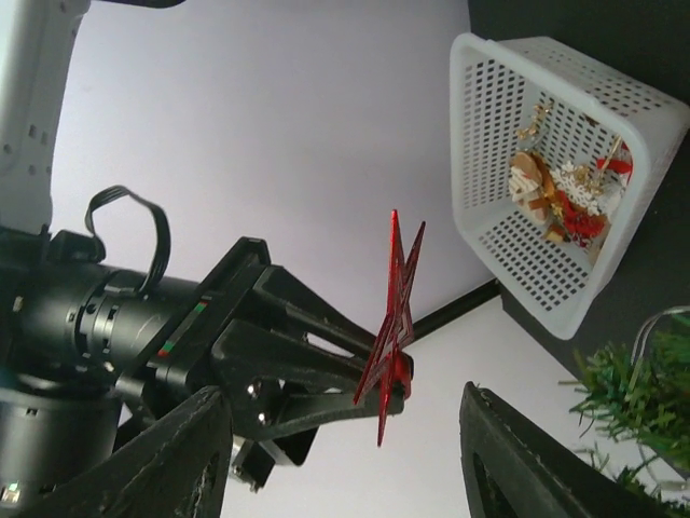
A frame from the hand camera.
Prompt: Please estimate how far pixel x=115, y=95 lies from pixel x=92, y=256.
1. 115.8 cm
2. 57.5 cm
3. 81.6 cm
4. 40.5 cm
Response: 4. 40.5 cm

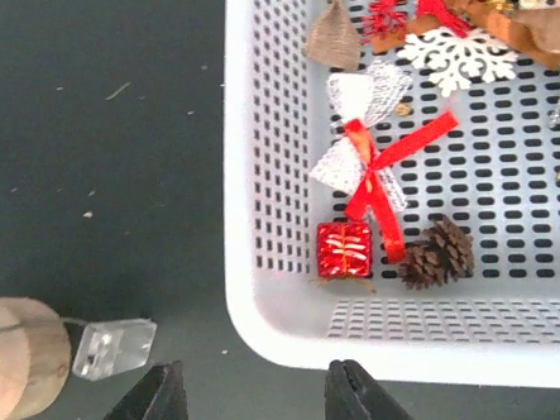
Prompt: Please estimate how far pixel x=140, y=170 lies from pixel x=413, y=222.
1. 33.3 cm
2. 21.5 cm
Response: 2. 21.5 cm

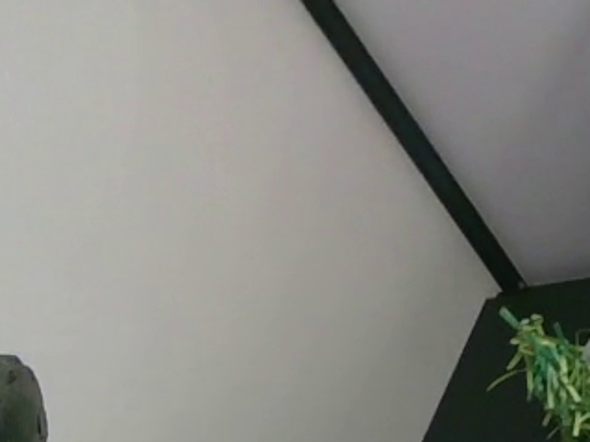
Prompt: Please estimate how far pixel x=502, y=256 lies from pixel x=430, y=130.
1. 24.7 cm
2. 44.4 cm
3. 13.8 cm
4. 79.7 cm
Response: 1. 24.7 cm

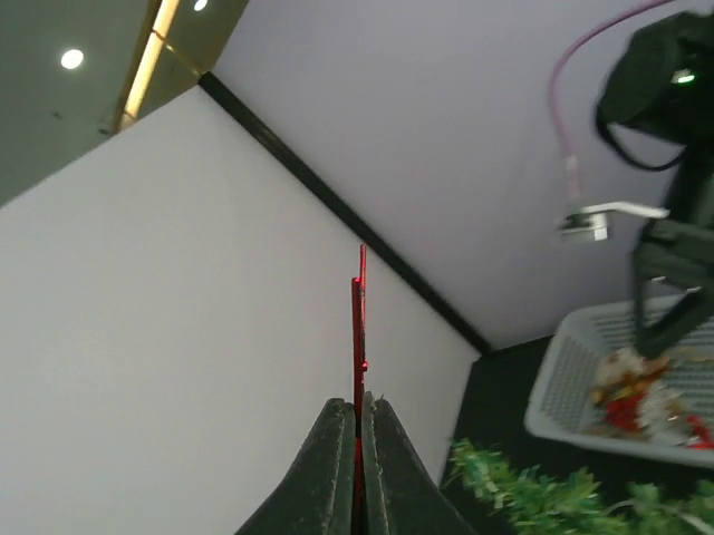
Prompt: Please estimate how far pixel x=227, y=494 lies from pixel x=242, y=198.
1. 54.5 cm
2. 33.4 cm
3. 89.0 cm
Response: 1. 54.5 cm

